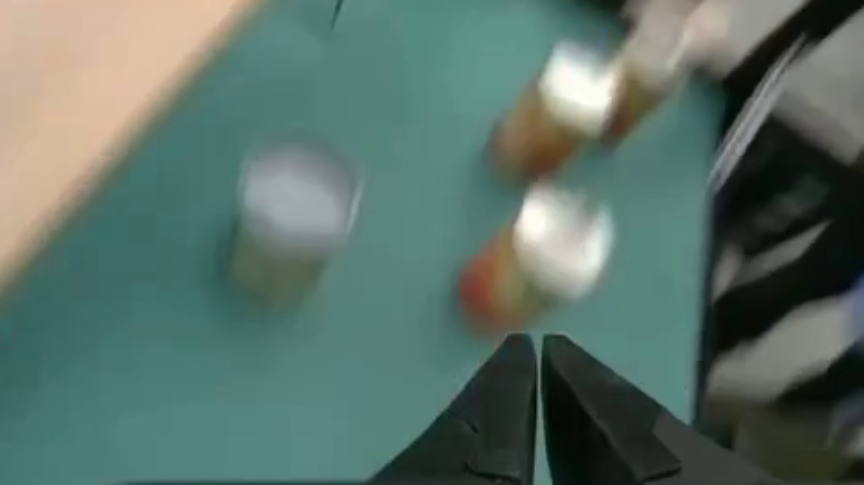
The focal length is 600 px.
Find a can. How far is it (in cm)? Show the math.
Pixel: (539, 268)
Edges: (500, 233), (577, 297)
Size in the image = sqrt((577 - 500)^2 + (297 - 233)^2) = 100 px
Real size ≈ 6.2 cm
Depth = focal length * real size / size in the image = 600 * 6.2 / 100 = 37.2 cm
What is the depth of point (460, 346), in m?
0.414
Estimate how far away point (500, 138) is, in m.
0.490
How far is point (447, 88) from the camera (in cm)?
51.2
